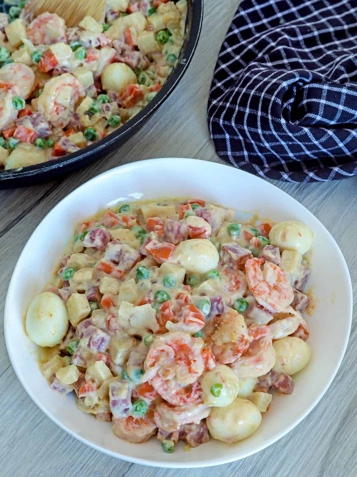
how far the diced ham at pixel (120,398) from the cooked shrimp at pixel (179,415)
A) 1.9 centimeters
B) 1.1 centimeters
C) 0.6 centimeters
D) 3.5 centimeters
D
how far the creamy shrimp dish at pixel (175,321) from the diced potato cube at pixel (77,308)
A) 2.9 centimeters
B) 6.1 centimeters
B
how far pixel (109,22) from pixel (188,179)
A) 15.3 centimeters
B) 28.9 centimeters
A
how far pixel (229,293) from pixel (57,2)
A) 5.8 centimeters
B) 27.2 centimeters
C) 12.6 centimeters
B
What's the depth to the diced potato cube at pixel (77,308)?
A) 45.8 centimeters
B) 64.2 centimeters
A
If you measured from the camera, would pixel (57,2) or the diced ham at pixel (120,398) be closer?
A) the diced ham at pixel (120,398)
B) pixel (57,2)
A
